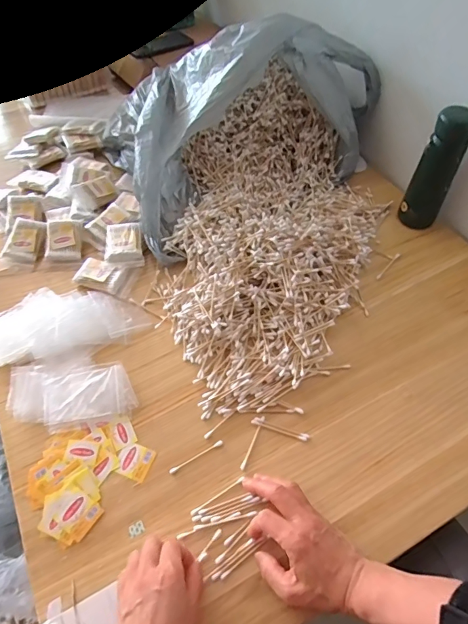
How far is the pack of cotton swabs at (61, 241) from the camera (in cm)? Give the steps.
Edge pixels: (63, 220), (63, 262)
Physical size ≈ 6.7 cm
Size in the image = 262 - 220 = 42 px
Focal length ≈ 410 px
Depth = focal length × physical size / size in the image = 410 × 6.7 / 42 = 65.4 cm
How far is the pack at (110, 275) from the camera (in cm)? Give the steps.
Edge pixels: (78, 269), (134, 283)
Physical size ≈ 8.6 cm
Size in the image = √((134 - 78)² + (283 - 269)²) = 58 px
Depth = focal length × physical size / size in the image = 410 × 8.6 / 58 = 60.8 cm
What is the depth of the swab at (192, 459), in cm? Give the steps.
Edge pixels: (169, 473), (223, 441)
Physical size ≈ 7.2 cm
Size in the image = √((223 - 169)² + (473 - 441)²) = 63 px
Depth = focal length × physical size / size in the image = 410 × 7.2 / 63 = 46.9 cm
